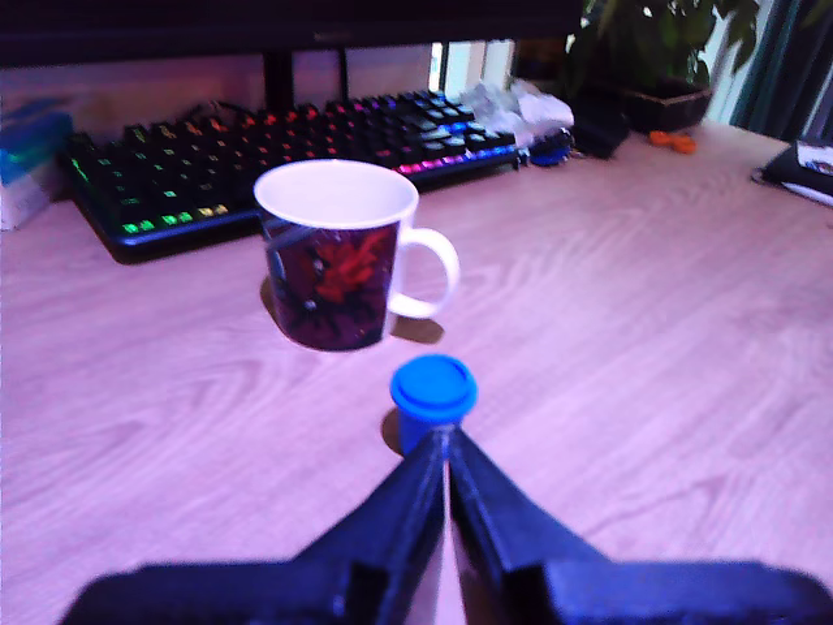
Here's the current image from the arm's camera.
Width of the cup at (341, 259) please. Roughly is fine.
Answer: Roughly 9 cm.
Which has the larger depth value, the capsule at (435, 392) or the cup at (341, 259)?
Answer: The cup.
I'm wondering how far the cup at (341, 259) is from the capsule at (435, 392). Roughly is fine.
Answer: Roughly 8 cm.
